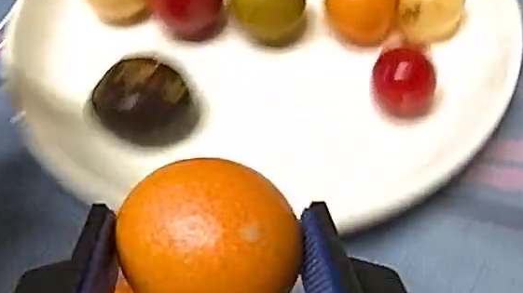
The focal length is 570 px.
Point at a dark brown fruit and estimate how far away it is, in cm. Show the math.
Pixel: (144, 98)
Opposite edges: (104, 73), (187, 133)
Apparent span = √((187 − 104)² + (133 − 73)²) = 102 px
Actual span ≈ 4.5 cm
Depth = focal length × actual span / apparent span = 570 × 4.5 / 102 = 25.1 cm
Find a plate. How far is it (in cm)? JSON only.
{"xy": [295, 118], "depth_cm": 25.7}
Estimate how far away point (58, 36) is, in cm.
29.9
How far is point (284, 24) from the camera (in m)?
0.27
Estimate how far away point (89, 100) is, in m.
0.26
